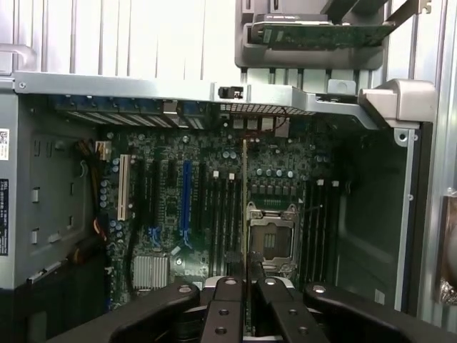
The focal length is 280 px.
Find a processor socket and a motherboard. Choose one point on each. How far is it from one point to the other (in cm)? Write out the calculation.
Processor socket: pixel (273, 229), depth ≈ 37.9 cm
Motherboard: pixel (205, 196), depth ≈ 37.8 cm
Offset across the image ≈ 10.2 cm
Depth offset = 37.9 - 37.8 = 0.1 cm
Distance = √(offset across the image² + depth offset²) = √(10.2² + 0.1²) = 10.2 cm
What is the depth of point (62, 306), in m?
0.266
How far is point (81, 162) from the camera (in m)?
0.326
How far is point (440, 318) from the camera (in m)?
0.413
